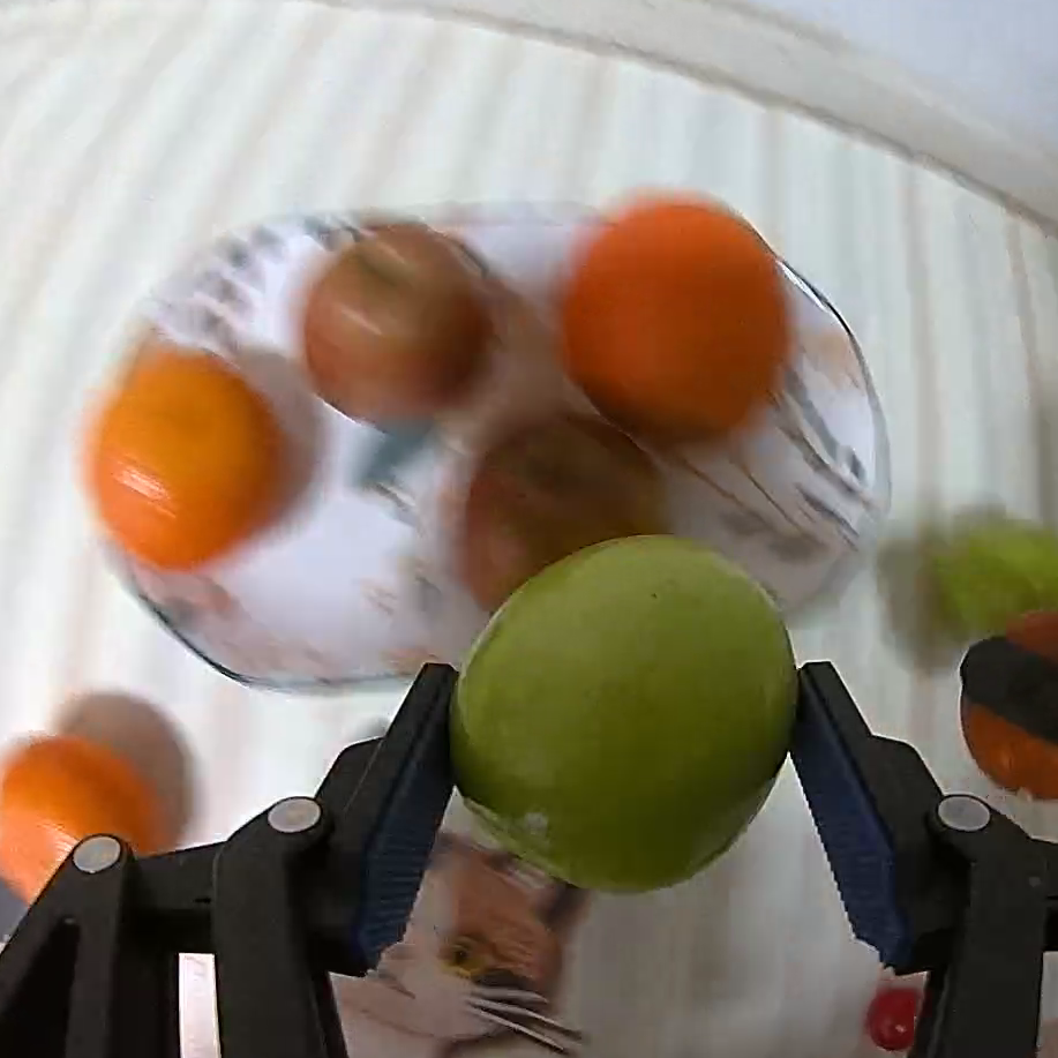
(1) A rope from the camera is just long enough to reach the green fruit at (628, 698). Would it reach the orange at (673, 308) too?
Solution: no
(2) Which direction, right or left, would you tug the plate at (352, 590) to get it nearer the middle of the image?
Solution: right
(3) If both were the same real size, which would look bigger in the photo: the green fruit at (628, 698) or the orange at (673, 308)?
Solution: the green fruit
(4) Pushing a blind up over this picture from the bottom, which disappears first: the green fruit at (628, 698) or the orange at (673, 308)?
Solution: the green fruit
